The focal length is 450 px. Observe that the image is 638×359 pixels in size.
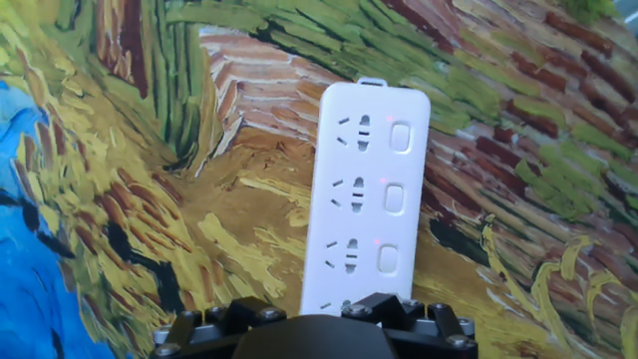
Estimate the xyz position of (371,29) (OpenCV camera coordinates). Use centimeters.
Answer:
(3.5, -10.5, 32.4)

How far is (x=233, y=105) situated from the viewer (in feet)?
1.051

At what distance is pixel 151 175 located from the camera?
31.9 cm

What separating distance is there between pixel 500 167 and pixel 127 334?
0.978 ft

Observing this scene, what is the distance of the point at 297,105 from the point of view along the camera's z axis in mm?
322

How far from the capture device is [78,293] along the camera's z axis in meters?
0.320

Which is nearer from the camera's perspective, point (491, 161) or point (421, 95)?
point (421, 95)

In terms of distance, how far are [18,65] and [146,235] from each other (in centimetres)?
14.5

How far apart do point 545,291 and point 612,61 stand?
0.179 metres

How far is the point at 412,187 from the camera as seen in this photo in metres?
0.303

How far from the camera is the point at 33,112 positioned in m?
0.312

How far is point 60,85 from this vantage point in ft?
1.024

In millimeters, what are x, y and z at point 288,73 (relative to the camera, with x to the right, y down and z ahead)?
(-24, -73, 321)

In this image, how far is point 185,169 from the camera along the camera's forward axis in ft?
1.051

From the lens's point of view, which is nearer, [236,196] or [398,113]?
[398,113]

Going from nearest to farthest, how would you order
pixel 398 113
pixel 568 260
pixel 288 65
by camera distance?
pixel 398 113 → pixel 288 65 → pixel 568 260

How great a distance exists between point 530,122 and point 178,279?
0.282m

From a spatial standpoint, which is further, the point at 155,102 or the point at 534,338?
the point at 534,338

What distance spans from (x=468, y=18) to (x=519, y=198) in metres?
0.138

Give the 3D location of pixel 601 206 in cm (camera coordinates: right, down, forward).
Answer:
(21.1, 2.4, 34.2)

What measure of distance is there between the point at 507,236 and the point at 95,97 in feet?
1.031

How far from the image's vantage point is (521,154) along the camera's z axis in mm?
336

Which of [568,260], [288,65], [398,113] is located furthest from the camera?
[568,260]
